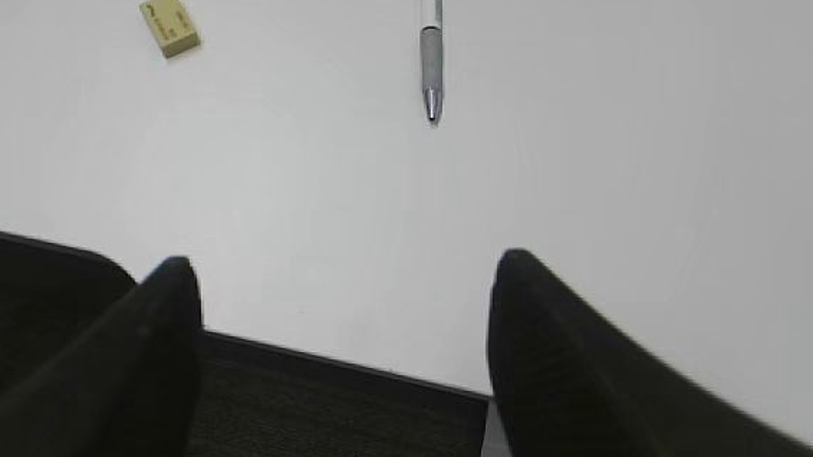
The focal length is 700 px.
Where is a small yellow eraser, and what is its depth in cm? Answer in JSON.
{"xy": [170, 22], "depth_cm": 38.7}
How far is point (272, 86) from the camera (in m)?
0.382
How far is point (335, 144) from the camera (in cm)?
36.6
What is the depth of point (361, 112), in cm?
37.4
